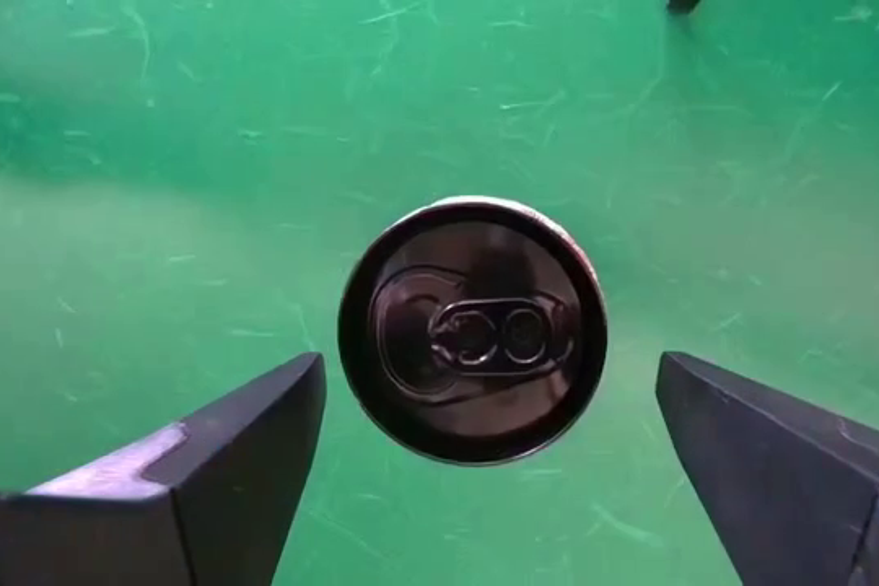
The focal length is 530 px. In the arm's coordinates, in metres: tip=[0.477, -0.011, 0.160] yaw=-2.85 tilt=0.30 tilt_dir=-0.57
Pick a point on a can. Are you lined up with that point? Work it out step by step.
Can: at (474, 310)
Spot straight below the gripper: (506, 383)
Gap right in the image ≈ -0.007 m
Gap up in the image ≈ 0.016 m
Image right, in the arm's axes = (cos(yaw), sin(yaw)) = (cos(-2.85), sin(-2.85)) = (-0.958, -0.287)
Image up, in the arm's axes = (-sin(yaw), cos(yaw)) = (0.287, -0.958)
Move = gap right × image right + gap up × image up = -0.007 × (-0.958, -0.287) + 0.016 × (0.287, -0.958) = (0.011, -0.013) m
New position = tip + move = (0.477, -0.011) + (0.011, -0.013) = (0.488, -0.024) m
Distance to move = √(0.011² + (-0.013)²) = 0.017 m
Lined up (within 0.02 m)? 0.017 < 0.02, so yes
